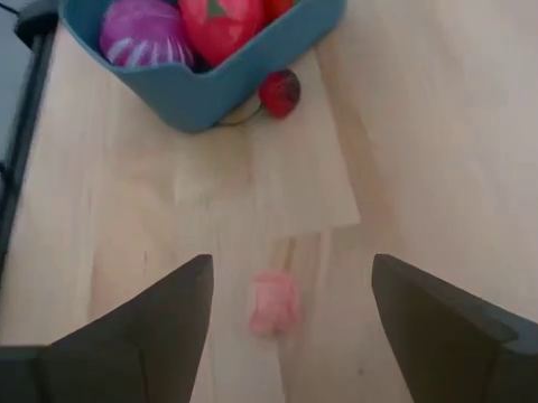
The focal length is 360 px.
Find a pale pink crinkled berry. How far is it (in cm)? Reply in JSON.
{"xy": [275, 302], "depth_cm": 14.5}
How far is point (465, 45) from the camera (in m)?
0.198
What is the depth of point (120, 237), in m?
0.195
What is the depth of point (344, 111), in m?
0.197
